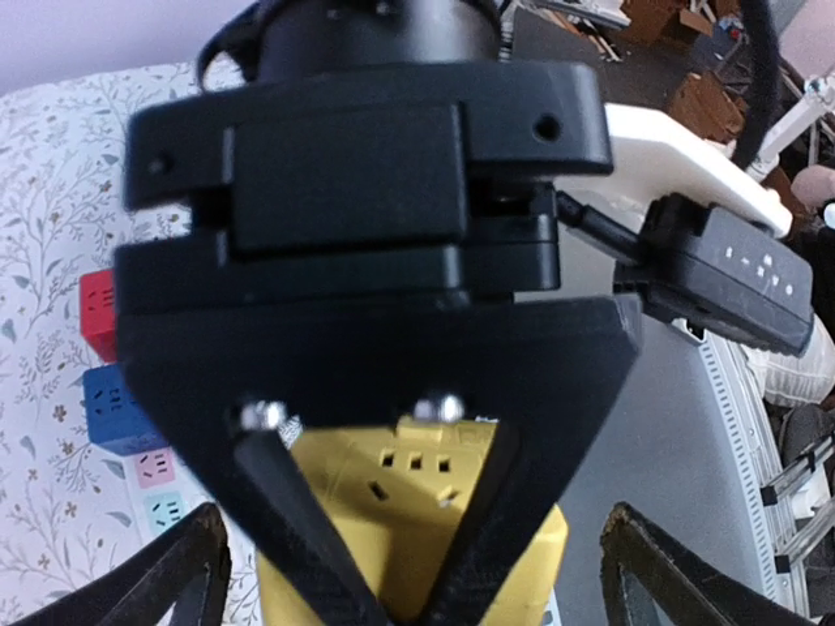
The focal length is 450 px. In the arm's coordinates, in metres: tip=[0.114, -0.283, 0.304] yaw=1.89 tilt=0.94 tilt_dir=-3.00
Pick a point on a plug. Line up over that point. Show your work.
Plug: pixel (120, 427)
Where the gripper would land: (415, 536)
Error right in the picture ≈ -0.165 m
Error up in the picture ≈ 0.050 m
Picture right, in the arm's axes = (cos(yaw), sin(yaw)) = (cos(1.89), sin(1.89)) = (-0.314, 0.949)
Picture up, in the arm's axes = (-sin(yaw), cos(yaw)) = (-0.949, -0.314)
Move = error right × picture right + error up × picture up = -0.165 × (-0.314, 0.949) + 0.050 × (-0.949, -0.314) = (0.004, -0.172) m
Target = tip + move = (0.114, -0.283) + (0.004, -0.172) = (0.118, -0.455) m
Distance to move = √(0.004² + (-0.172)²) = 0.172 m
Lined up before moving (within 0.02 m)? 0.172 ≥ 0.02, so no
